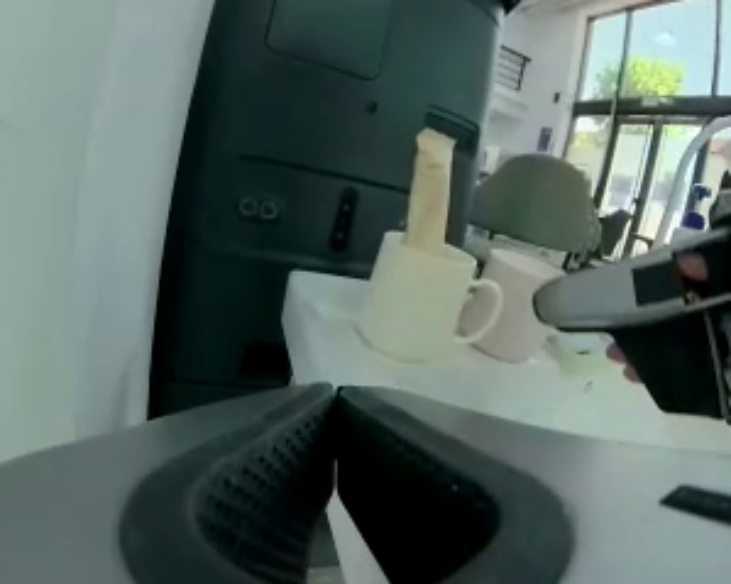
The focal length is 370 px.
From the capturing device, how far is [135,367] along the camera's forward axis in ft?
1.018

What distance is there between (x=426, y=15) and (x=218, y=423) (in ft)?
1.775

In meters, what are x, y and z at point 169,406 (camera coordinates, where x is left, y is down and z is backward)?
(0.276, 0.176, -0.498)

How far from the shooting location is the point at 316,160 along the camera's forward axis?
434 millimetres

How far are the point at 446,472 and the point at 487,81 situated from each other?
0.617 metres

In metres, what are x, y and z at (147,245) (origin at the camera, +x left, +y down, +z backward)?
(0.180, -0.033, -0.276)

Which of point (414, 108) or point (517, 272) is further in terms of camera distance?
point (414, 108)

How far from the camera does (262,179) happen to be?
16.46 inches

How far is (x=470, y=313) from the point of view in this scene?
1.149ft

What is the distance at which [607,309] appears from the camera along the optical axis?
0.584 ft

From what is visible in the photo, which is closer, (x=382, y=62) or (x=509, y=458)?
(x=509, y=458)

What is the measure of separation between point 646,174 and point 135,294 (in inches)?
250.64

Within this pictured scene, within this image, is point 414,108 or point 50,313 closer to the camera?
point 50,313

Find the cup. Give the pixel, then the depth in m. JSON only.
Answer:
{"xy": [416, 296], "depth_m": 0.299}

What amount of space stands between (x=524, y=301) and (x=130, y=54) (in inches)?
14.19

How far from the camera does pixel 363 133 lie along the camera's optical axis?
1.457 feet

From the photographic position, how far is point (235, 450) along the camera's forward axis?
72mm

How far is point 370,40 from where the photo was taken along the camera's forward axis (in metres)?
0.396
